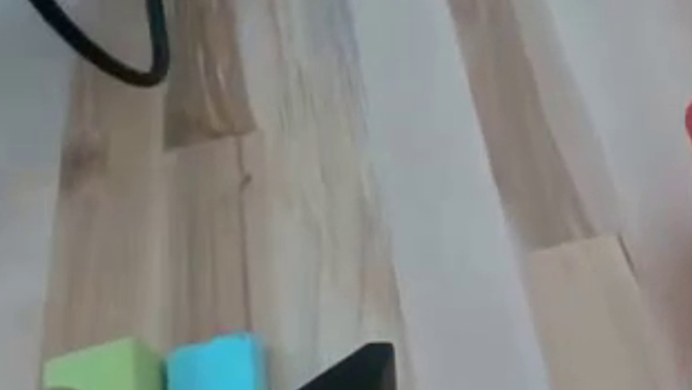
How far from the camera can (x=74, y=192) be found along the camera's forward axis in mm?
323

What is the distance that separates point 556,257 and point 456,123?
0.074 m

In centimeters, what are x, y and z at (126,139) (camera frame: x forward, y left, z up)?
(33.3, 9.1, 2.3)

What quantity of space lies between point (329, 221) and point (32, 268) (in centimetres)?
11.6

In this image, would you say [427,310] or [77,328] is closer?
[427,310]

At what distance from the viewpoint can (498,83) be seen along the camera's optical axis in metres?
0.307

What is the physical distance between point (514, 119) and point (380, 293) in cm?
9.2

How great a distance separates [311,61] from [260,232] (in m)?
0.089

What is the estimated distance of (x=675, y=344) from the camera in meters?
0.226

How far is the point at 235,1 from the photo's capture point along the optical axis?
0.370 meters

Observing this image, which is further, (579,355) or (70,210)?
(70,210)

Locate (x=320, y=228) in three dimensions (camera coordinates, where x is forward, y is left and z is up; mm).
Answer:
(286, 8, -13)

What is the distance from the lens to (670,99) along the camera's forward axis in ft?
0.926

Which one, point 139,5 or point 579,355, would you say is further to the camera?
point 139,5

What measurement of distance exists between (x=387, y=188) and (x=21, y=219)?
14.9 centimetres

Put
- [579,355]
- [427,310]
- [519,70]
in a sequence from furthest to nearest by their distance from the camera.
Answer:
[519,70] → [427,310] → [579,355]

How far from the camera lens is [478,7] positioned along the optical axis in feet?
1.095

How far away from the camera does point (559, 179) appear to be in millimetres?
273

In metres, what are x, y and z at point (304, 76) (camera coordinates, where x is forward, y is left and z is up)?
(0.332, 0.016, 0.051)

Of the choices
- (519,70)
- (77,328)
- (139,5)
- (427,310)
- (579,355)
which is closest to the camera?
(579,355)

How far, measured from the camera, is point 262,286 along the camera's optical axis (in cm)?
27.7

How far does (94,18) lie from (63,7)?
0.070 feet

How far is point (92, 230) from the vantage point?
30.9 centimetres
